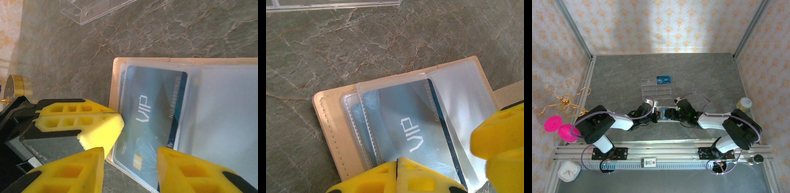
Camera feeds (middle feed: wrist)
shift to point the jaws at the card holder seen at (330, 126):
3.7 centimeters left / 2.1 centimeters up
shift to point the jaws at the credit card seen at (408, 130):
0.5 centimeters right / 1.0 centimeters up
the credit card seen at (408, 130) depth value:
10.9 centimeters
